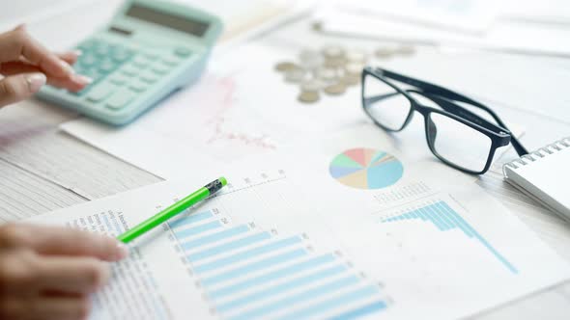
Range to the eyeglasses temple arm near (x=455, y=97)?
610mm
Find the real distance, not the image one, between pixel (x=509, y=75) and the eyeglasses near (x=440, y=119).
119mm
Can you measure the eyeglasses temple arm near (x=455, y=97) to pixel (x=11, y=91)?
333mm
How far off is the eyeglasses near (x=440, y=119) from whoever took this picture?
589mm
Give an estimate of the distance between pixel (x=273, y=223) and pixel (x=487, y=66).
274mm
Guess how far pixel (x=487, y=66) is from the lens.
690mm
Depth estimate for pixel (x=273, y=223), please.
527mm
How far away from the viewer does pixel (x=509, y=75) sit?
672mm
